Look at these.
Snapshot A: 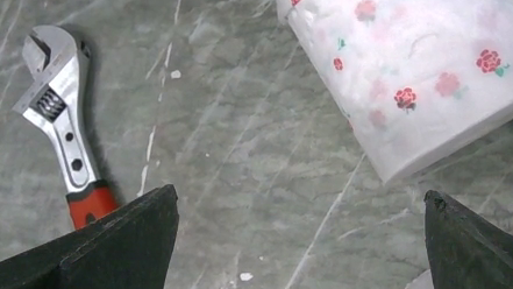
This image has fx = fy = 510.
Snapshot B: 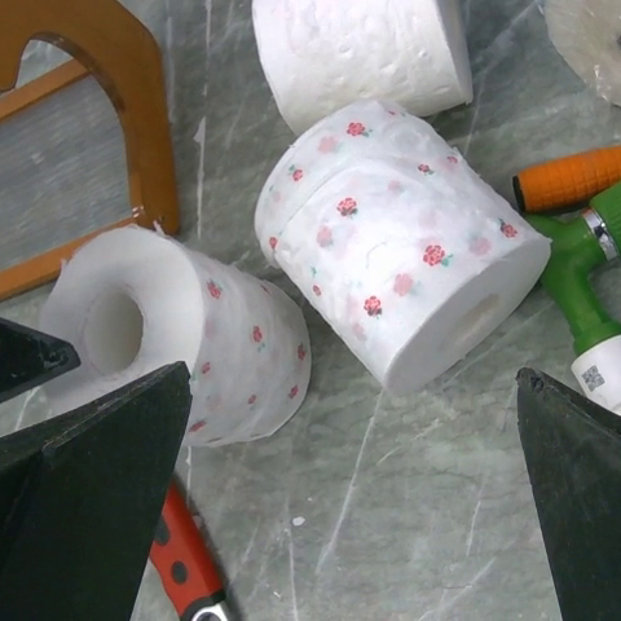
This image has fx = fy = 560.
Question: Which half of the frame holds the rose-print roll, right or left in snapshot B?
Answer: left

